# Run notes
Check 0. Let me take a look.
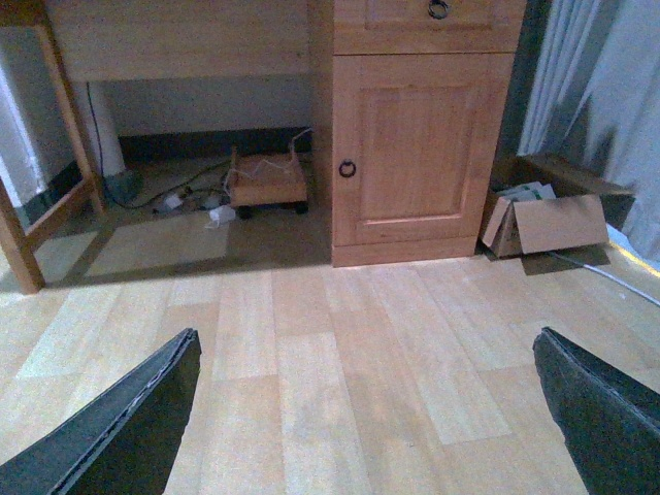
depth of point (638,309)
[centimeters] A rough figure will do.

roughly 93 centimetres

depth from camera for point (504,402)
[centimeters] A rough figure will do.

roughly 74 centimetres

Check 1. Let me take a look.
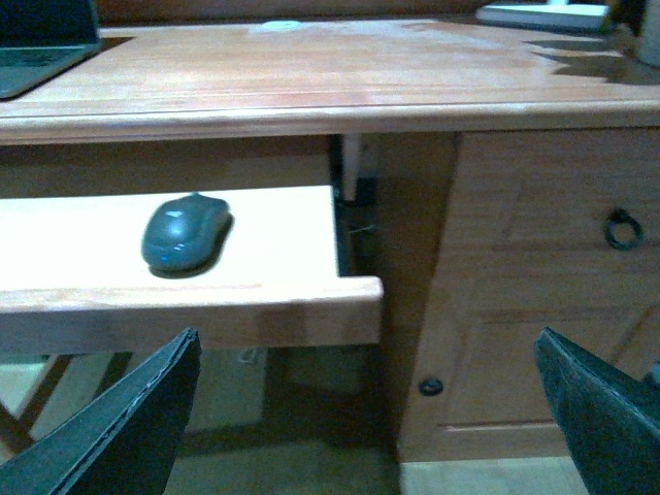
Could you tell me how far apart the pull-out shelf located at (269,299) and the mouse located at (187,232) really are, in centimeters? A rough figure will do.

roughly 9 centimetres

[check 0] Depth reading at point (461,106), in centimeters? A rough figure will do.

roughly 92 centimetres

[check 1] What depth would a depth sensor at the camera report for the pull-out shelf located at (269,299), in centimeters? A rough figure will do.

roughly 26 centimetres

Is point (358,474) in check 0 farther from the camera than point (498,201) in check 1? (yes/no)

yes

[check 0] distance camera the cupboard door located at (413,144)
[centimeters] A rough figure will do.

roughly 96 centimetres

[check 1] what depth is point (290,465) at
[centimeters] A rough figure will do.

roughly 84 centimetres

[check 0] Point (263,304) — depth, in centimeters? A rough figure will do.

roughly 99 centimetres

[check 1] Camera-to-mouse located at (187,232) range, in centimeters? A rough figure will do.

roughly 30 centimetres

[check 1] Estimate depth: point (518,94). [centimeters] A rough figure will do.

roughly 38 centimetres

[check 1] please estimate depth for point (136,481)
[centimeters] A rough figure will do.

roughly 7 centimetres

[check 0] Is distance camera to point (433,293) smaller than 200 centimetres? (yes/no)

yes

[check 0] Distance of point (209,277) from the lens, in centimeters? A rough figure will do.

roughly 109 centimetres

